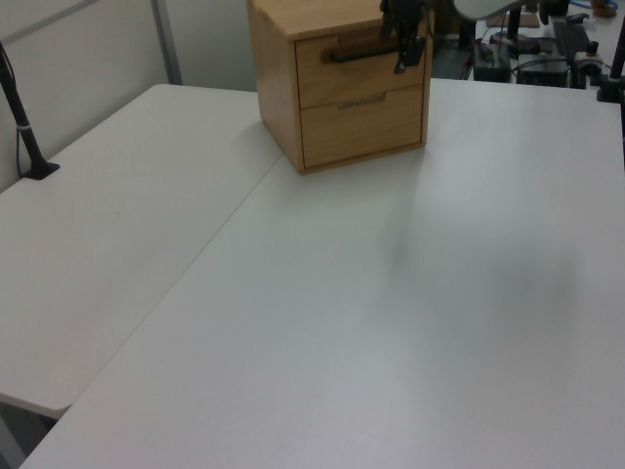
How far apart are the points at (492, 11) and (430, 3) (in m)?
0.172
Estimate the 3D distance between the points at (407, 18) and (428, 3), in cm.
4.2
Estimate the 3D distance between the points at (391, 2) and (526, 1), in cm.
26.3
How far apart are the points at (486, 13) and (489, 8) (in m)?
0.010
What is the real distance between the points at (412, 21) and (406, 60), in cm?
6.8
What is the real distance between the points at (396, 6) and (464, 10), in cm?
18.0
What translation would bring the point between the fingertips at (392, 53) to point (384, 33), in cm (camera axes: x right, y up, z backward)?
-1.4, 4.1, -0.8
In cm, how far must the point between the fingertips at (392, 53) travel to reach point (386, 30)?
4.6
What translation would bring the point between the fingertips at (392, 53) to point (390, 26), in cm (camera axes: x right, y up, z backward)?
-0.5, 5.0, 0.5
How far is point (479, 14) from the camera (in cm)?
88.5
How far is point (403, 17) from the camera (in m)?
1.043
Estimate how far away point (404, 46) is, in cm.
109.7
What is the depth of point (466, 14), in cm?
89.3
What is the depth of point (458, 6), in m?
0.886
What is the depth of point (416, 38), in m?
1.057
